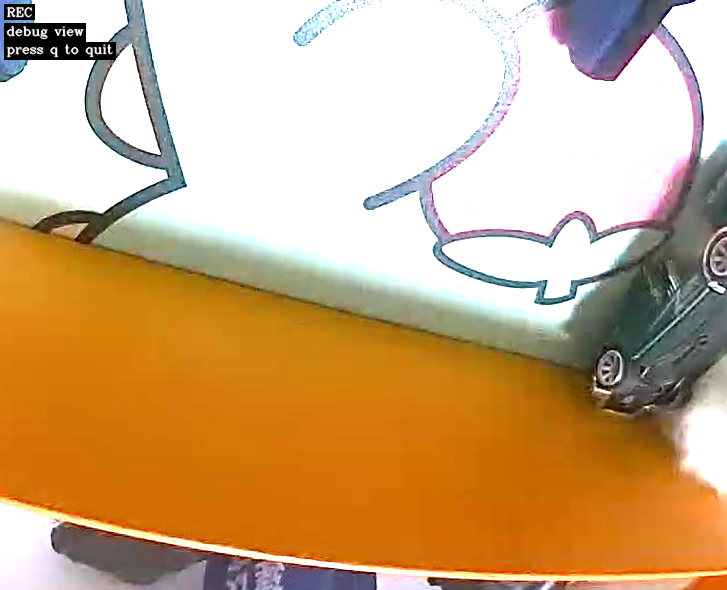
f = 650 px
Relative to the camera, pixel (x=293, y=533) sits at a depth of 10.9 cm.
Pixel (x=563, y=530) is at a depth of 13.3 cm.
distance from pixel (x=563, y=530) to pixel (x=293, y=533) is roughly 6.1 cm
